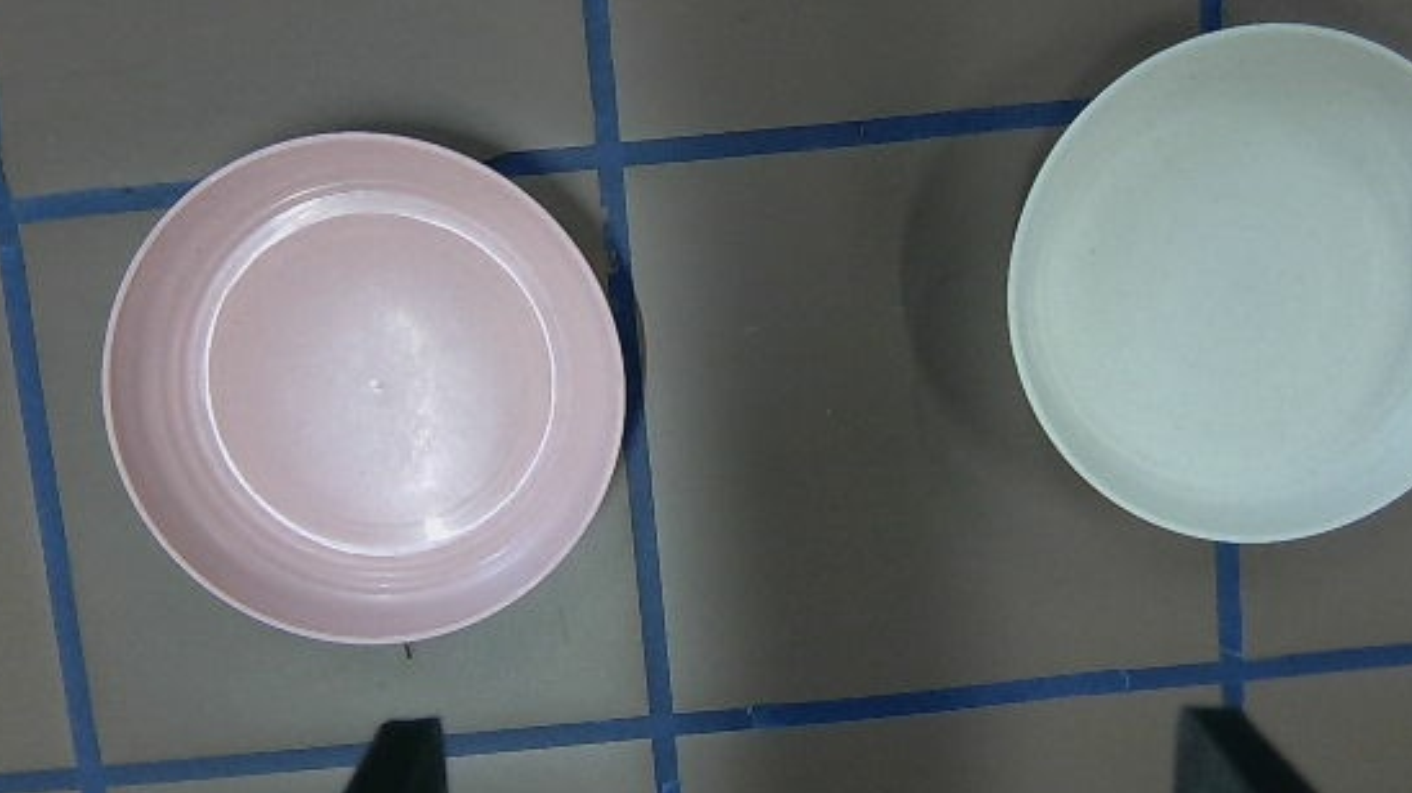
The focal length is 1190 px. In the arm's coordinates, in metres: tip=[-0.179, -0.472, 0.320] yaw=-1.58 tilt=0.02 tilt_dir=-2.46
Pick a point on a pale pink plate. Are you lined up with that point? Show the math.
Pale pink plate: pixel (362, 364)
Where the gripper would land: (732, 355)
Gap right in the picture ≈ -0.151 m
Gap up in the picture ≈ -0.001 m
Picture right, in the arm's axes = (cos(yaw), sin(yaw)) = (cos(-1.58), sin(-1.58)) = (-0.009, -1.000)
Picture up, in the arm's axes = (-sin(yaw), cos(yaw)) = (1.000, -0.009)
Move = gap right × picture right + gap up × picture up = -0.151 × (-0.009, -1.000) + (-0.001) × (1.000, -0.009) = (0.000, 0.151) m
Goal = tip + move = (-0.179, -0.472) + (0.000, 0.151) = (-0.179, -0.321) m
Length of the move = √(0.000² + 0.151²) = 0.151 m
Lined up (within 0.02 m)? 0.151 ≥ 0.02, so no
